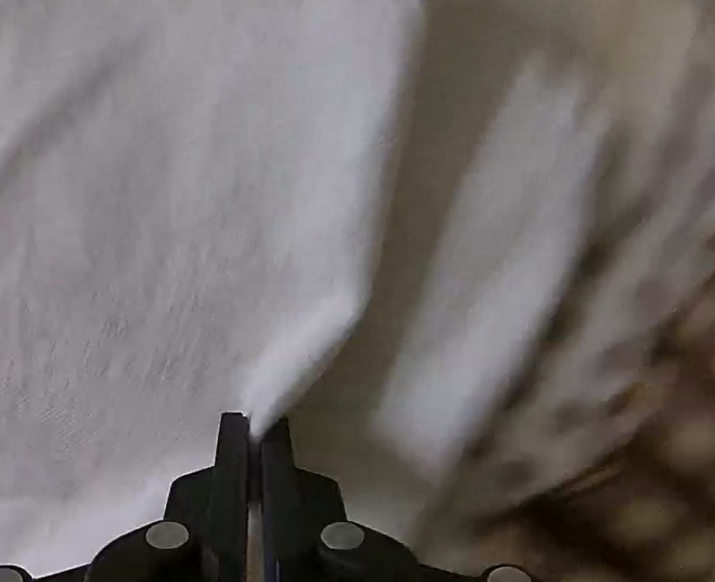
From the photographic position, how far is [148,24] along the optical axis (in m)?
0.103

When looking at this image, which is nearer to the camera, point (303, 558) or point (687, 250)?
point (303, 558)

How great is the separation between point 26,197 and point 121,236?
0.027 m

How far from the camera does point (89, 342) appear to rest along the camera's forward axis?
0.364ft

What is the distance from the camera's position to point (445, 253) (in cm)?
11.0

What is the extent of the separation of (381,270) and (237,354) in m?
0.035

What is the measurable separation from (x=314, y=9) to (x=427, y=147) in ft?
0.124

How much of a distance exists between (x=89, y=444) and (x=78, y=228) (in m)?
0.053

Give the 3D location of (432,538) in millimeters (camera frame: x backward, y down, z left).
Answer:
(-117, 58, -20)

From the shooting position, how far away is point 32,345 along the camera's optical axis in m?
0.111

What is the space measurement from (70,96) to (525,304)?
0.110m

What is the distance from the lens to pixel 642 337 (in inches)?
4.45

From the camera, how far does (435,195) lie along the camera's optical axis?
0.357ft

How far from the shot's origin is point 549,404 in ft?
0.376

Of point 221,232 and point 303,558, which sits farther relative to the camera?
point 221,232

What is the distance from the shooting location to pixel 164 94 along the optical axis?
105mm

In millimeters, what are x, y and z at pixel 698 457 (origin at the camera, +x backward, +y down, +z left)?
(-111, 40, -88)

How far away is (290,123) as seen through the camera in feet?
0.347

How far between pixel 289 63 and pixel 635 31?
86 millimetres

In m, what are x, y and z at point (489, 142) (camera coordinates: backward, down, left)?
(-0.108, -0.031, -0.029)

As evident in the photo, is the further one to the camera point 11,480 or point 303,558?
point 11,480
